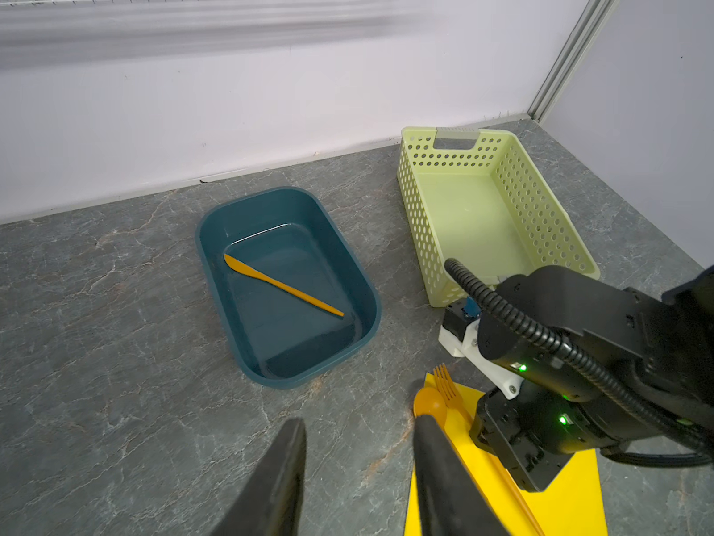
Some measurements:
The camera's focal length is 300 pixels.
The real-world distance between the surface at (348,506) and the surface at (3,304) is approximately 464 mm.
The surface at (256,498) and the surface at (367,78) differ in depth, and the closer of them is the surface at (256,498).
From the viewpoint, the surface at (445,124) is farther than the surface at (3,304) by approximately 338 mm.
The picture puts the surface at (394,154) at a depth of 602 mm.
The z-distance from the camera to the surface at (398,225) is 502 mm.
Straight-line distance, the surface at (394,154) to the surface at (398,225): 177 mm.
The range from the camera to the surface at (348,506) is 299 mm.
